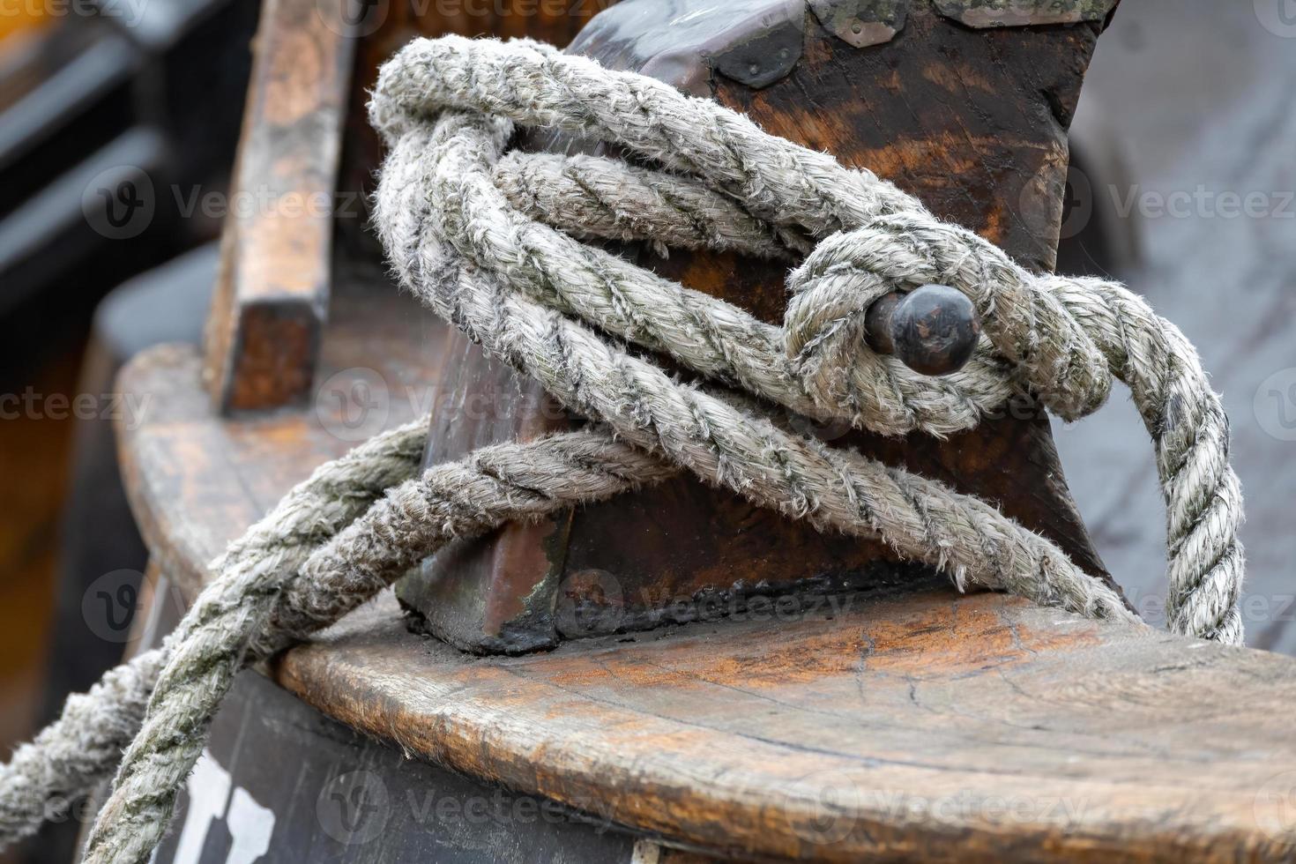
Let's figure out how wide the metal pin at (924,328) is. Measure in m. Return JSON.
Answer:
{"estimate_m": 0.041}
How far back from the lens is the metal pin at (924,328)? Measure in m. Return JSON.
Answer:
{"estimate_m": 1.009}
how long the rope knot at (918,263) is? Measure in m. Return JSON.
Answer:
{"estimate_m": 0.155}
